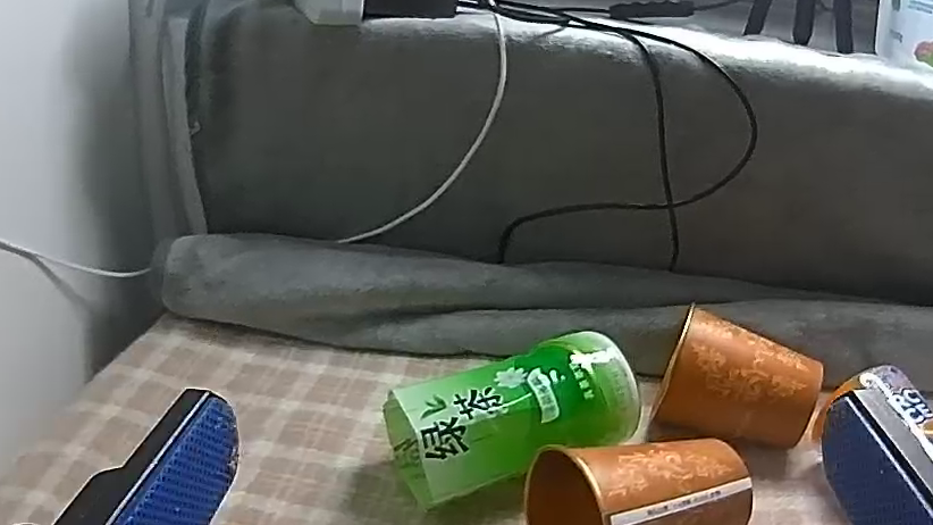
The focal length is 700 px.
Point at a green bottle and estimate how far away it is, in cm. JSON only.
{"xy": [472, 428], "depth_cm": 29.4}
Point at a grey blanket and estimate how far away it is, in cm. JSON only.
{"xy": [302, 290], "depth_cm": 41.1}
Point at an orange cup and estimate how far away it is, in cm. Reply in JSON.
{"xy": [611, 516], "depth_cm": 23.7}
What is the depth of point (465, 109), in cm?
42.3
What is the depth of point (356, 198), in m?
0.452
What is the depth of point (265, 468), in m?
0.315
